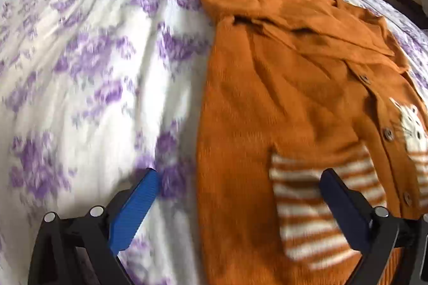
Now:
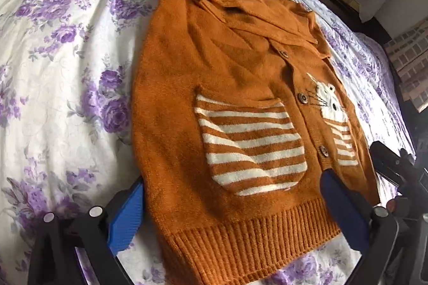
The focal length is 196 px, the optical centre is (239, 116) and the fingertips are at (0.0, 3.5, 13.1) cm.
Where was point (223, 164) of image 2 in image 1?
[297, 235]
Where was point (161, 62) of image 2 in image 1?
[228, 119]
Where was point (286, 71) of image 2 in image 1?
[369, 102]
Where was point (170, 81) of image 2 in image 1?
[240, 142]
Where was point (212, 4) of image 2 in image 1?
[277, 28]
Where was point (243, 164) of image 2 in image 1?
[319, 232]
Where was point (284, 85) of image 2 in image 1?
[368, 120]
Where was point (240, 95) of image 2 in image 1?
[320, 147]
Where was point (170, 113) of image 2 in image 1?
[241, 185]
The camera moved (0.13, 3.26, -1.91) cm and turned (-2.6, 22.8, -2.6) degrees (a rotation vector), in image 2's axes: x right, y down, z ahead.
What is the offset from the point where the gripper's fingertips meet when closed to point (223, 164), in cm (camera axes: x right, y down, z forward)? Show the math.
Match in image 1: (297, 235)
Lens distortion: too large to triangulate
Depth ≈ 11.6 cm
Right of the camera = (x - centre x) * depth / focal length = (223 - 239) * 11.6 / 196 = -0.9 cm
Down from the camera = (y - centre y) * depth / focal length = (164 - 116) * 11.6 / 196 = 2.8 cm
From the fingertips = (right, down, depth) - fingertips = (-0.9, 2.8, 11.6) - (0.0, 3.5, 13.1) = (-0.9, -0.7, -1.5) cm
Would closing now pinch that exact spot? yes
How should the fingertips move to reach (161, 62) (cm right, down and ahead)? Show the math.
Match in image 1: (228, 119)
Lens distortion: too large to triangulate
Depth ≈ 12.9 cm
Right of the camera ≈ -5.6 cm
Down from the camera ≈ -3.9 cm
From the fingertips = (right, down, depth) - fingertips = (-5.6, -3.9, 12.9) - (0.0, 3.5, 13.1) = (-5.6, -7.4, -0.2) cm
Would closing now pinch that exact spot? no
